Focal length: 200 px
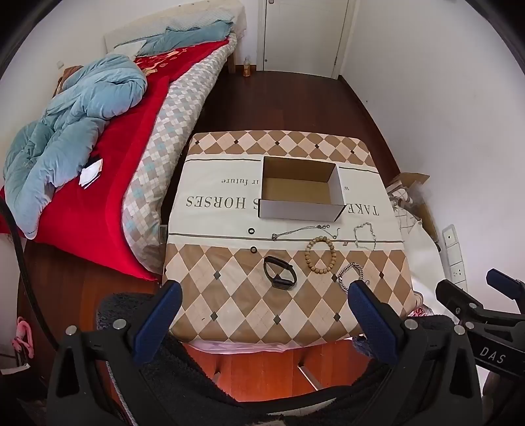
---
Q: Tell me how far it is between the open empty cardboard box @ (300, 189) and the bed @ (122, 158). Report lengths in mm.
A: 509
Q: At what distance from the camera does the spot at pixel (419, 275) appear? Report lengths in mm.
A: 633
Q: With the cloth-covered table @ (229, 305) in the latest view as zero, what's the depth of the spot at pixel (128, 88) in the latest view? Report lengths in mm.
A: 130
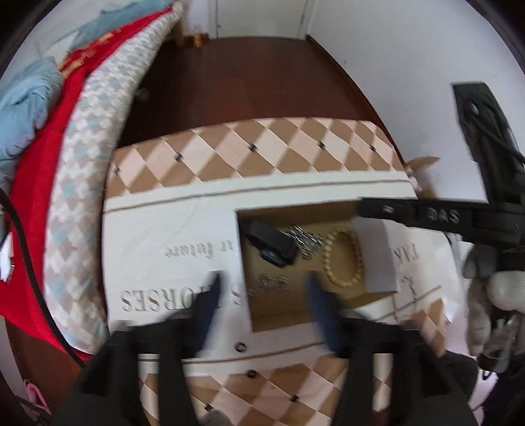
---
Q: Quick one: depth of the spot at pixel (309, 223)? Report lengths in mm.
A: 273
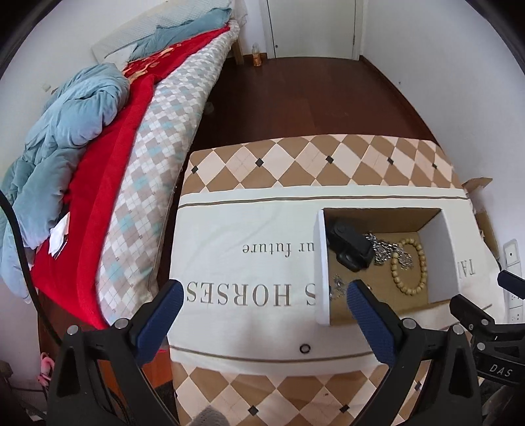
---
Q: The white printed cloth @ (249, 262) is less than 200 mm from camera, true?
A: No
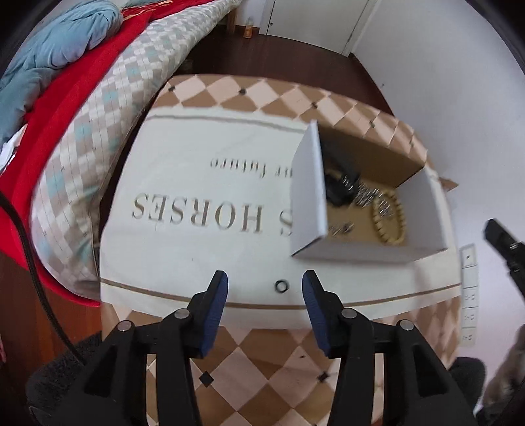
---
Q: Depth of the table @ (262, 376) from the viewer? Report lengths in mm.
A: 155
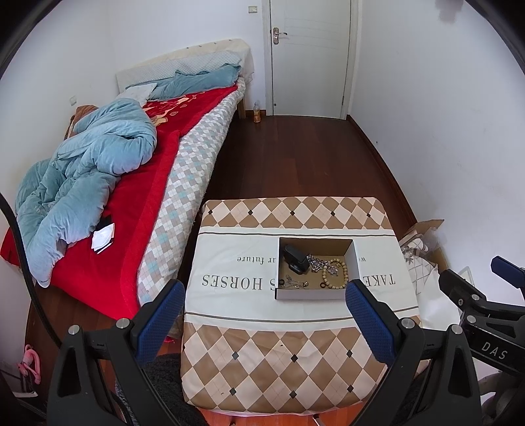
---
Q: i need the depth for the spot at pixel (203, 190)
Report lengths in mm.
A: 717
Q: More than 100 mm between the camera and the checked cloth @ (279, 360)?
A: Yes
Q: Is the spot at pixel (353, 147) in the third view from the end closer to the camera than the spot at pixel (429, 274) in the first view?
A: Yes
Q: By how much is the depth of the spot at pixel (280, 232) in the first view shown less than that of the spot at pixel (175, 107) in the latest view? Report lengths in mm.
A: 778
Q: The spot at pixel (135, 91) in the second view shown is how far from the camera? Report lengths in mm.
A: 418
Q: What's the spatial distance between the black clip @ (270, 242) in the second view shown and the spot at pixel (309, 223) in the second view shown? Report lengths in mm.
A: 85
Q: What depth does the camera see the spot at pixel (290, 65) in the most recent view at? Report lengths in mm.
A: 1573
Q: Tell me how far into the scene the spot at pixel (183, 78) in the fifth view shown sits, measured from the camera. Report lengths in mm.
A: 1459
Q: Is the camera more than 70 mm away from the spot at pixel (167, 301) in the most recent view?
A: Yes
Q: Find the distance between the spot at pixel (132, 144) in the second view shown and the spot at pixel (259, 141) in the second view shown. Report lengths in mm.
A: 857
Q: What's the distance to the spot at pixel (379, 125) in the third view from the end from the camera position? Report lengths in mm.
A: 954
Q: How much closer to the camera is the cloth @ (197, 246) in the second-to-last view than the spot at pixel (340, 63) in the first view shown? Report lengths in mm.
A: 1426
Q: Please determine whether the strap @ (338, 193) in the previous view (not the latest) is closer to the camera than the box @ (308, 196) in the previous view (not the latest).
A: No
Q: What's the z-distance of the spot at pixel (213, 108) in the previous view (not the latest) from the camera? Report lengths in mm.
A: 251
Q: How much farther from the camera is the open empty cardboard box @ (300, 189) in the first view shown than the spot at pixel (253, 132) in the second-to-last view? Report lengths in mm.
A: 242
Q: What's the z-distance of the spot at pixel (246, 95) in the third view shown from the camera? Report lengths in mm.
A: 1187
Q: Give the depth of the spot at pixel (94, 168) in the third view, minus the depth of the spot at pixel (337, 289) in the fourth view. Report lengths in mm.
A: 142
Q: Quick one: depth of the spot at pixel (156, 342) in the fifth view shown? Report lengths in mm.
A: 70
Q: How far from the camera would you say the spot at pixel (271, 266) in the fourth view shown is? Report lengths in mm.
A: 194
